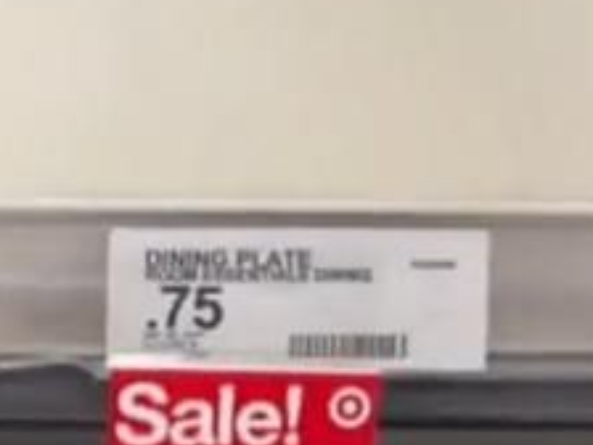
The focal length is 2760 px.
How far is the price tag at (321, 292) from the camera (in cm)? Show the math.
Edge pixels: (105, 302), (489, 302)
Actual size ~ 8.3 cm
Size in the image = 489 - 105 = 384 px
Distance from the camera = focal length * actual size / size in the image = 2760 * 8.3 / 384 = 59.7 cm
